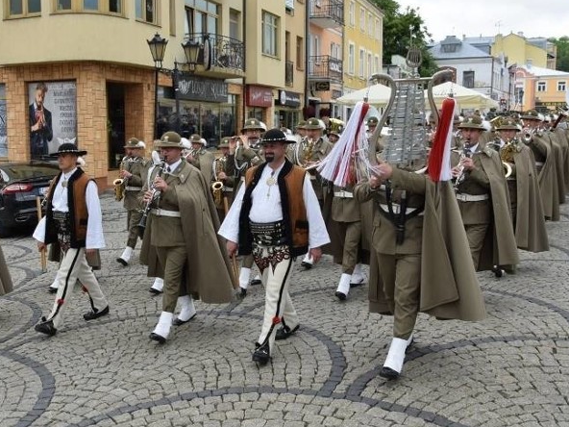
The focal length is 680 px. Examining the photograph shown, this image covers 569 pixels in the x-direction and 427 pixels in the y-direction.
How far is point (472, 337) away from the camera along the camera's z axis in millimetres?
6140

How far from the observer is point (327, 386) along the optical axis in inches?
200

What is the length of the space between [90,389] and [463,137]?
4.93 meters

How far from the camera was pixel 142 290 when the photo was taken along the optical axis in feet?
27.1

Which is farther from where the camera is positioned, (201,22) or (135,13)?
(201,22)

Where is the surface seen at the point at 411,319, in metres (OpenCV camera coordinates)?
(0.96, 0.80, 5.20)

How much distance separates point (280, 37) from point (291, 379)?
26.7m

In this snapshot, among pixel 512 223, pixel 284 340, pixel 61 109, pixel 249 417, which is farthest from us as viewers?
pixel 61 109

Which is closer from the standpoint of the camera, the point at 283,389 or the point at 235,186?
the point at 283,389

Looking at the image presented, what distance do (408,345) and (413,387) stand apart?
87cm

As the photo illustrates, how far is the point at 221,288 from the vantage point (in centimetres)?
630

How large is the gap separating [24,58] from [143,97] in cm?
374

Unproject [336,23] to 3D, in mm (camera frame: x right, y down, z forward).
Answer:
(2897, -10523, 37464)

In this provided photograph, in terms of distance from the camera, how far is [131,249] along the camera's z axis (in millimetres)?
9931

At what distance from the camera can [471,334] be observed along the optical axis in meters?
6.22

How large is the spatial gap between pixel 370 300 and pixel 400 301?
490 millimetres

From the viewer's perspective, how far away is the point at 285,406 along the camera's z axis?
4.74 metres

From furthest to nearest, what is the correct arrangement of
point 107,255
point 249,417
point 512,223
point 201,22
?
point 201,22, point 107,255, point 512,223, point 249,417

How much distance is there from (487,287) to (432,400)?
3546mm

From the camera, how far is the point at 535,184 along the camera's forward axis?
9342mm

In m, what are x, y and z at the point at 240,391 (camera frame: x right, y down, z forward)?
(-0.32, 1.32, 5.02)

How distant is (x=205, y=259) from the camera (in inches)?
248

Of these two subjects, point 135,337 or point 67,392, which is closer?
point 67,392
